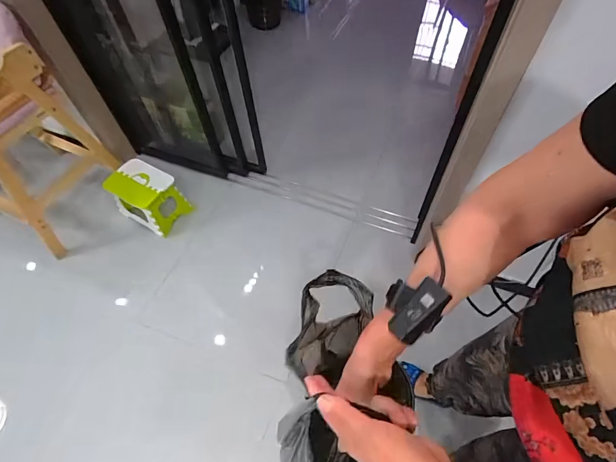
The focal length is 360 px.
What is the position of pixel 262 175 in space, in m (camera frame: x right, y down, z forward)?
(-0.207, -0.262, 1.721)

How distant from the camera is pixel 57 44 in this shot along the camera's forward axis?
136.5cm

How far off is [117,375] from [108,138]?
3.358 feet

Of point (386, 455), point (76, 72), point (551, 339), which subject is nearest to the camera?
point (386, 455)

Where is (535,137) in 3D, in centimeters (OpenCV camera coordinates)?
(55.3, -22.6, 82.0)

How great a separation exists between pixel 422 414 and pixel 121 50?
1.857m

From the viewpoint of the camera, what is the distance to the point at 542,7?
63.2 centimetres

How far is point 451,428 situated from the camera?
3.711 feet

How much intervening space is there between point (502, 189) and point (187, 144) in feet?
5.613

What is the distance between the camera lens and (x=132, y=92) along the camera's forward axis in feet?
5.568

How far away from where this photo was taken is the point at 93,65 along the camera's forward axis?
1.590 m

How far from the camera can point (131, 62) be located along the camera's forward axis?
64.80 inches

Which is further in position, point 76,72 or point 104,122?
point 104,122

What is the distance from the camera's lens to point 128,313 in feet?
5.436

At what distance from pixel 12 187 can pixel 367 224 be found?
129.0 centimetres

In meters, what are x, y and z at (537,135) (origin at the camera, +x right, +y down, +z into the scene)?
(0.553, -0.229, 0.816)

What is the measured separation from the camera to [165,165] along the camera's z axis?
1644 millimetres

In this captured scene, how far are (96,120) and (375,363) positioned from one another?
162.9 cm

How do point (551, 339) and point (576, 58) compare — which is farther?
point (576, 58)

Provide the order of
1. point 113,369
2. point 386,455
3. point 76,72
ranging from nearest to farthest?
point 386,455, point 76,72, point 113,369

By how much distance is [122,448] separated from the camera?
5.377 feet

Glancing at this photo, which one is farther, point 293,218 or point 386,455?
point 293,218

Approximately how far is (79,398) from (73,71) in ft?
4.376
